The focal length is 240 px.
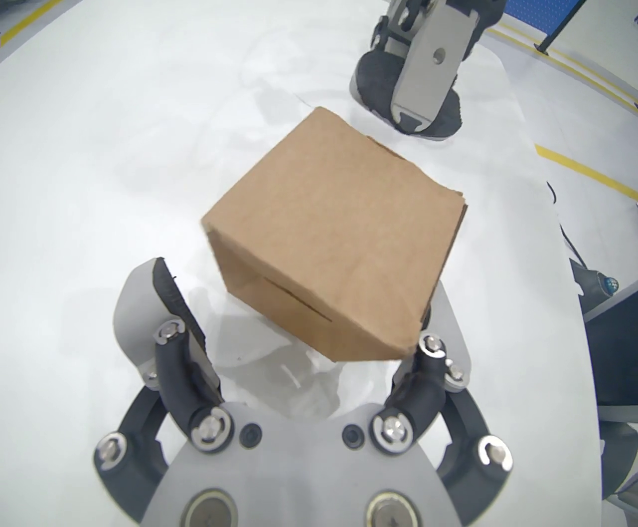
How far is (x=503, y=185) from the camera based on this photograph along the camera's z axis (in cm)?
24.9

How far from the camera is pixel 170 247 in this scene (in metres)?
0.15

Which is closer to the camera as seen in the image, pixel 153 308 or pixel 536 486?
pixel 153 308

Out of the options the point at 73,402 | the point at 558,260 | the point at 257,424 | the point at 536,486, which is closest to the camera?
the point at 257,424

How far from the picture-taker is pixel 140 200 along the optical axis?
16.1 centimetres

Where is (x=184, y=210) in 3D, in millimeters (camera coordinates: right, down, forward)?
(-84, -39, 164)

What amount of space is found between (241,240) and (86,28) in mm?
354

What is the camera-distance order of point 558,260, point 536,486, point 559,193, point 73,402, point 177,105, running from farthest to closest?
1. point 559,193
2. point 558,260
3. point 177,105
4. point 536,486
5. point 73,402

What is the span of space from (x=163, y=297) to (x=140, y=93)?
0.22 meters

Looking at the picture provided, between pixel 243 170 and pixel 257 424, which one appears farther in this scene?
pixel 243 170

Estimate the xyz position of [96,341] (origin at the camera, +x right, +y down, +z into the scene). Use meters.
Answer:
(-0.114, 0.041, 0.125)

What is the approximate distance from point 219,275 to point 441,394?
0.13m

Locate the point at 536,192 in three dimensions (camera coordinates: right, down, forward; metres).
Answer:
(0.266, -0.087, 0.258)

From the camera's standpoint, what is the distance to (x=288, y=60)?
0.25m

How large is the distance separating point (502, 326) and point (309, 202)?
19.2cm

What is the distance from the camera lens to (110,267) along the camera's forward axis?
0.463 ft

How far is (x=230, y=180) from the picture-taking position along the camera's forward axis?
7.09 inches

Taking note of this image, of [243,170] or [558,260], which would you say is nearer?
[243,170]

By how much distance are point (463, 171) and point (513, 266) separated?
0.351 ft

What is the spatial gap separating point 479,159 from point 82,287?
0.37 metres

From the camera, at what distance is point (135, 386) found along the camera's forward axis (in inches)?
4.79

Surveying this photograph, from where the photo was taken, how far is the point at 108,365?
0.401 ft

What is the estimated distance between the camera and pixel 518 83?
5.203 feet
